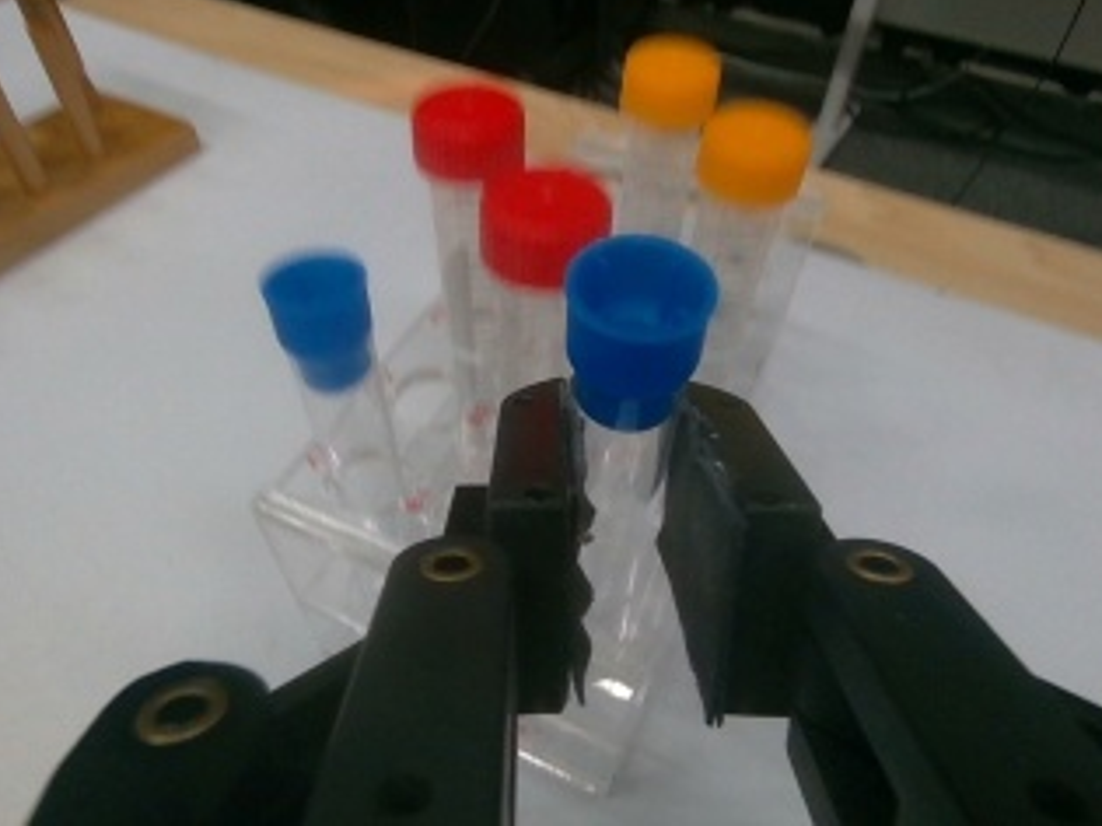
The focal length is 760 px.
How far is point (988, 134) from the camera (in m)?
1.630
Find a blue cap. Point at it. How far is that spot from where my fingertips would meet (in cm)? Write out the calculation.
Where the fingertips would meet: pixel (604, 449), depth ~ 11.2 cm
Blue cap: pixel (641, 281), depth ~ 7.4 cm
Ahead = object depth - fingertip depth = 7.4 - 11.2 = -3.8 cm
Right of the fingertips ~ 0.1 cm
Down from the fingertips ~ -1.8 cm
Total distance = sqrt(ahead**2 + right**2 + down**2) = sqrt((-3.8)**2 + 0.1**2 + (-1.8)**2) = 4.2 cm
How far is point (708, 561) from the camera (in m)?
0.080
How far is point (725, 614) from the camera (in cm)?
7.5
